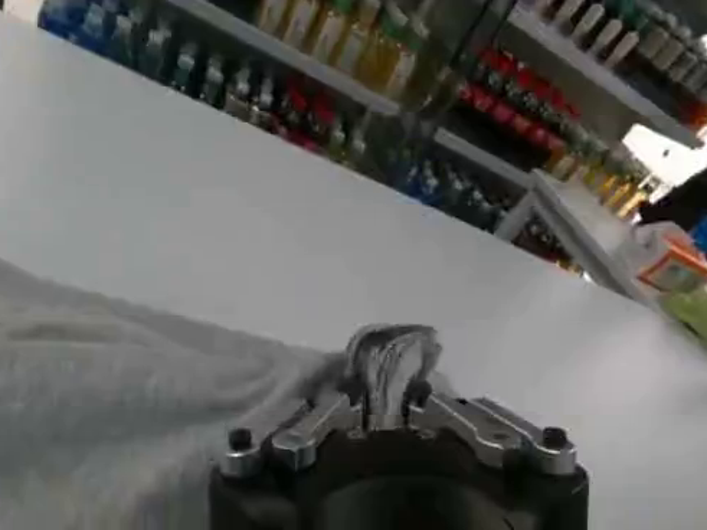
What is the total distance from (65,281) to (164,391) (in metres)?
0.086

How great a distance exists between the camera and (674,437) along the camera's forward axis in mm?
514

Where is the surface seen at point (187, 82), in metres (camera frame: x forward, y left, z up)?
(1.217, 0.424, 0.466)

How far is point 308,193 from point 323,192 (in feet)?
0.081

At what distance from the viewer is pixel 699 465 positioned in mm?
492

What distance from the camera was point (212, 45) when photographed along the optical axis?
4.406 ft

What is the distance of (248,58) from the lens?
1.384 meters

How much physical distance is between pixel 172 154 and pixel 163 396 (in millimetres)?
247

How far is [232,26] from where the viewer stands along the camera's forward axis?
3.698 ft

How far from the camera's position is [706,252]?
1.112 metres

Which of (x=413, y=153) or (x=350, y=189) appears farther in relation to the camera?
(x=413, y=153)

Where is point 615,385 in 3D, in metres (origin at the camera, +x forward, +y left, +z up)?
(0.528, -0.294, -0.135)

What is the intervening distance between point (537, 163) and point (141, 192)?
1.425m

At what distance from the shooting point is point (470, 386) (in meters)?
0.382

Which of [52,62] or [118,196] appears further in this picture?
[52,62]

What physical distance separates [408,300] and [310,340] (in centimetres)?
13.4

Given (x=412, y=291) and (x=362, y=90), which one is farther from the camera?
(x=362, y=90)

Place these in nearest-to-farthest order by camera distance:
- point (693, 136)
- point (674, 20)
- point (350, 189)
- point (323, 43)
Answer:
point (350, 189), point (323, 43), point (674, 20), point (693, 136)

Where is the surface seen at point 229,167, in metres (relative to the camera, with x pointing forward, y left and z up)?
(0.445, 0.116, 0.091)

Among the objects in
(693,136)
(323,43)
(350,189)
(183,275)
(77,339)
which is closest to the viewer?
(77,339)

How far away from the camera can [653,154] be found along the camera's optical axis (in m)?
1.767

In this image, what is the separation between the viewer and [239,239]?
371 millimetres

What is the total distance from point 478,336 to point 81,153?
367 mm
